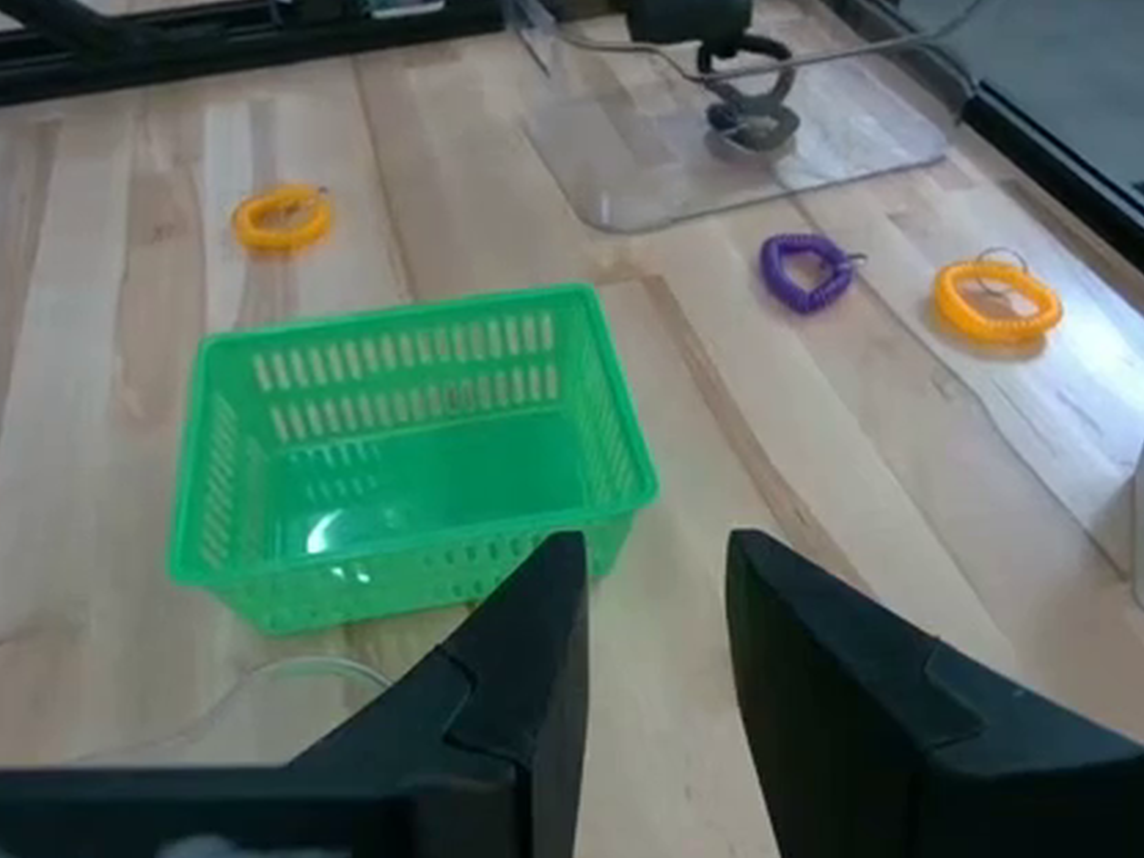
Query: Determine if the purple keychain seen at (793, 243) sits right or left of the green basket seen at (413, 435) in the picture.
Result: Right.
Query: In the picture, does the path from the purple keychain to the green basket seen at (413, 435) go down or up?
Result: Down.
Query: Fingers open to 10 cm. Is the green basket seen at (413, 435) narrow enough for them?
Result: No.
